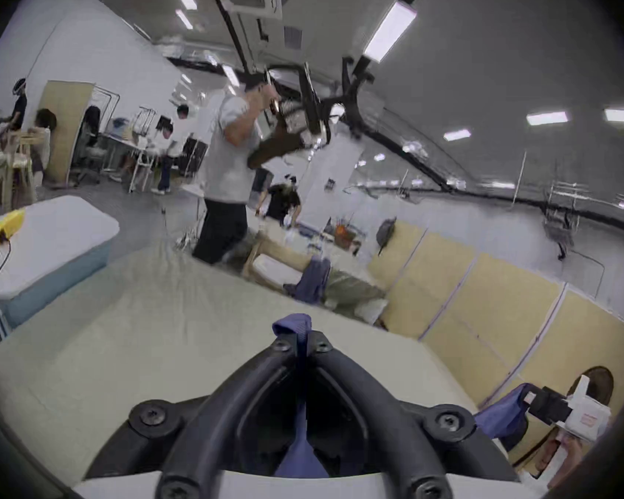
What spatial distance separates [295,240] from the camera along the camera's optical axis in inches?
97.92

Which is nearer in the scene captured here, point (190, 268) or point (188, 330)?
point (188, 330)

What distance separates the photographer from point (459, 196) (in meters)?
6.959

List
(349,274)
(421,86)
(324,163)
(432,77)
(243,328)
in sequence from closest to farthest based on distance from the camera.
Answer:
(243,328) → (349,274) → (432,77) → (421,86) → (324,163)

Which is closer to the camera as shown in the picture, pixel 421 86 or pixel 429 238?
pixel 429 238

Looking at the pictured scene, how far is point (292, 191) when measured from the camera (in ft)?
10.928

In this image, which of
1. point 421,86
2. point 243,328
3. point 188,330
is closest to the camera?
point 188,330

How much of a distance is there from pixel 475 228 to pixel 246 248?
763.4 cm

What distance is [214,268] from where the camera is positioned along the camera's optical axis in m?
1.071

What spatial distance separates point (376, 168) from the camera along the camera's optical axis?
8330mm

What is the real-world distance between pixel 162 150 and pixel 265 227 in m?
2.633

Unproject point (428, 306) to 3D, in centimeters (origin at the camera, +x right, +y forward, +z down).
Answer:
(123.3, 197.3, 61.9)

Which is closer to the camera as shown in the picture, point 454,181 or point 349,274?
point 349,274

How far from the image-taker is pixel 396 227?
331.8cm

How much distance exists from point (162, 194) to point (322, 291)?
364.8 centimetres

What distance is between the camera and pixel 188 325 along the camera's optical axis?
24.86 inches

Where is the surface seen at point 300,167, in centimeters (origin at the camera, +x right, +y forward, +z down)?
(-43.7, 743.9, -305.3)

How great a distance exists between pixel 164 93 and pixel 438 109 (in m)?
8.140

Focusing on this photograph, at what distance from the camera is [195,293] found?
0.804 meters

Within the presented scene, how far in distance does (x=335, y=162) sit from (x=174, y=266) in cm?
647.3

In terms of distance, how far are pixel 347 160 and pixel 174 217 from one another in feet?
18.344

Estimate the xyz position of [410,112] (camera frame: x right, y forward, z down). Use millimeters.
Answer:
(3433, 5669, -4625)

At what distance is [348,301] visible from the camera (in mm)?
2420
